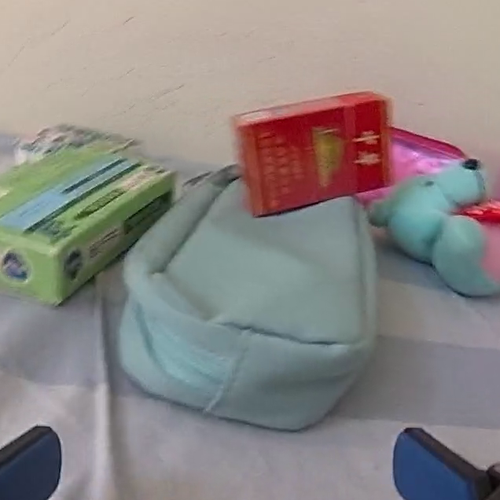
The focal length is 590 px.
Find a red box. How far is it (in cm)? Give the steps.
Location: (324, 148)
Opposite edges: (308, 101), (326, 199)
Apparent size = √((326 - 308)² + (199 - 101)²) = 100 px
Actual size ≈ 5.7 cm
Distance = focal length × actual size / apparent size = 590 × 5.7 / 100 = 33.6 cm
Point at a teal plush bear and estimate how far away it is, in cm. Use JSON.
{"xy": [442, 219], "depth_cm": 32.1}
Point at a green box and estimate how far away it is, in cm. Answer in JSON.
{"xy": [35, 230], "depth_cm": 23.8}
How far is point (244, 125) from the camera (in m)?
0.302
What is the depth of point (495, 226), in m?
0.315
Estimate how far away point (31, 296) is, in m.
0.241
